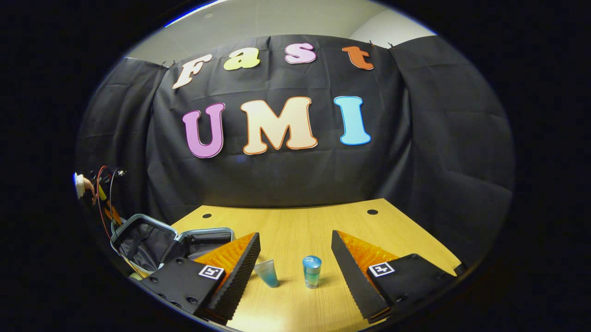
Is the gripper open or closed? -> Open
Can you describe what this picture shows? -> A fisheye view shows an open gripper over a wooden table with two small bluish containers on it, in front of a black cloth with colourful letters reading "Fast UMI".
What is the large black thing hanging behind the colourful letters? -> A black cloth
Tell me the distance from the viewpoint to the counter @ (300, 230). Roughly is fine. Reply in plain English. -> Relative to the camera, the counter @ (300, 230) sits at a depth of 57 cm.
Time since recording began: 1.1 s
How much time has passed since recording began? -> 1.1 s
